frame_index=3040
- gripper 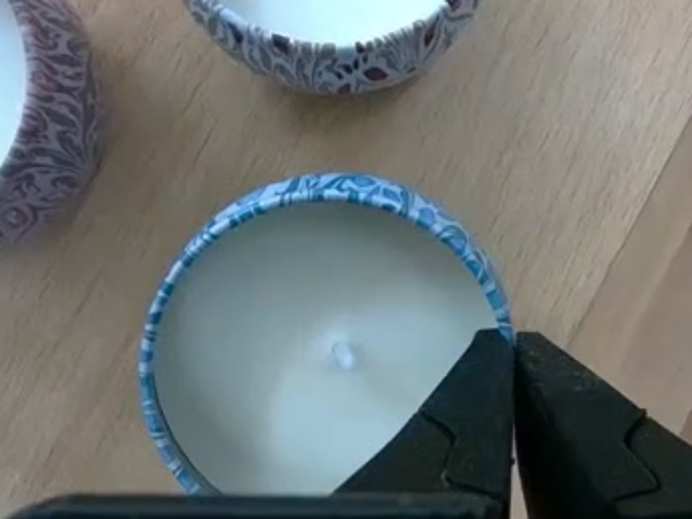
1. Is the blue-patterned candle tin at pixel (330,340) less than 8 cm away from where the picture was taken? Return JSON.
{"value": false}
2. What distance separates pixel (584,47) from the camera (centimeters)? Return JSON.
{"value_cm": 14.5}
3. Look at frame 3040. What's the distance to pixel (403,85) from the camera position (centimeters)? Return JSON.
{"value_cm": 14.7}
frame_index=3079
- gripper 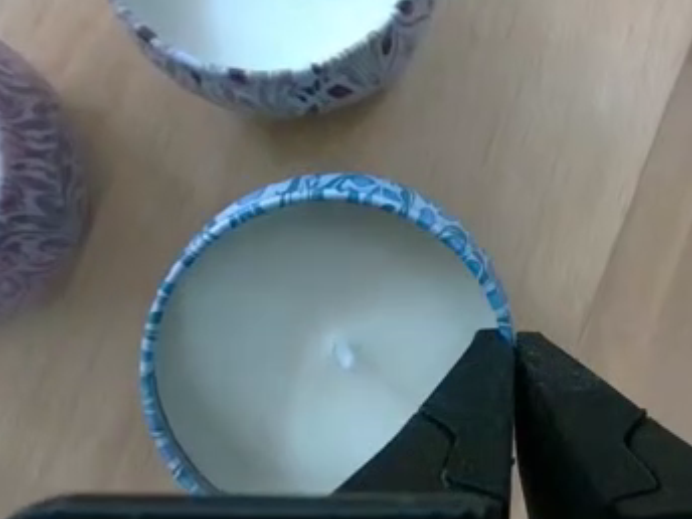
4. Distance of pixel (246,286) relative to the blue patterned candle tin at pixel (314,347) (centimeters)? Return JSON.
{"value_cm": 1.6}
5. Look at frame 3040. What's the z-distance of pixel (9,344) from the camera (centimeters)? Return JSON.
{"value_cm": 15.0}
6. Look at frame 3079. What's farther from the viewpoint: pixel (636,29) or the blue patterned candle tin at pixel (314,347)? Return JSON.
{"value": "pixel (636,29)"}
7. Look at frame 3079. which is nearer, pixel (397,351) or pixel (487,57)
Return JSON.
{"value": "pixel (397,351)"}
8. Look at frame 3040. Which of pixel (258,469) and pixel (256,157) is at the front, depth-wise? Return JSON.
{"value": "pixel (258,469)"}
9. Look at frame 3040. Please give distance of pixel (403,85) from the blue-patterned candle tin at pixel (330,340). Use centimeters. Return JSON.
{"value_cm": 6.2}
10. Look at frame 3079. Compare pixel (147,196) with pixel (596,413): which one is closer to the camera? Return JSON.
{"value": "pixel (596,413)"}
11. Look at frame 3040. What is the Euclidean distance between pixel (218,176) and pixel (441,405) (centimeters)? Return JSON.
{"value_cm": 8.8}
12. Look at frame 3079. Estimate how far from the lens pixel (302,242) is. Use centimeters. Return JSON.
{"value_cm": 11.7}
